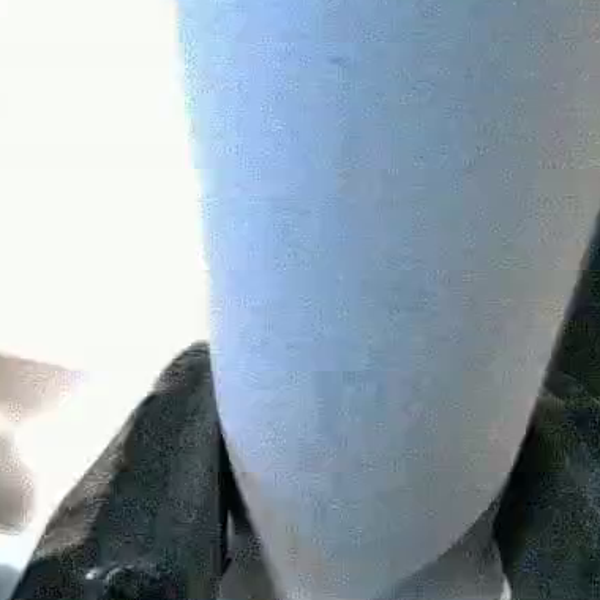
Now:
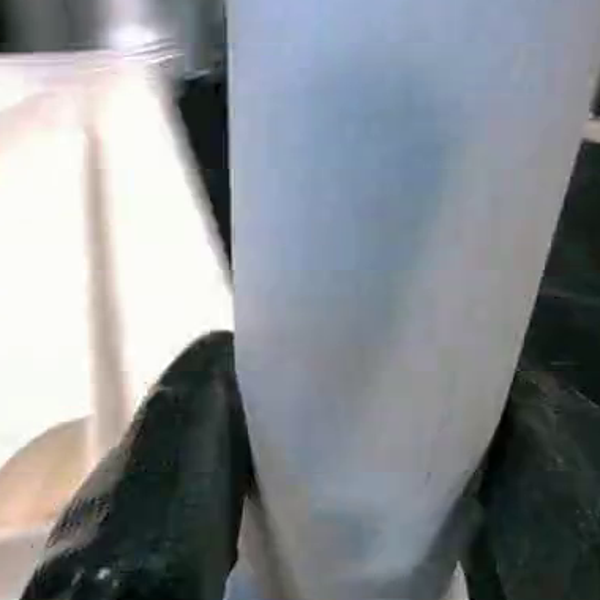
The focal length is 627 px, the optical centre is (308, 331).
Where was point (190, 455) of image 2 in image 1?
on the gripper
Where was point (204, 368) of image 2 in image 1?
on the gripper
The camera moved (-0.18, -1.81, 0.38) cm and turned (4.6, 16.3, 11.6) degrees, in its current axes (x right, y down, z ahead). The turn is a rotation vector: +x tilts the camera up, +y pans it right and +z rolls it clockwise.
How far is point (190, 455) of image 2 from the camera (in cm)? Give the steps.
In image 1: it moves with the camera, so can't triangulate
Depth ≈ 6.0 cm
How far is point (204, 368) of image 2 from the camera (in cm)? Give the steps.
In image 1: it moves with the camera, so can't triangulate
Depth ≈ 7.3 cm
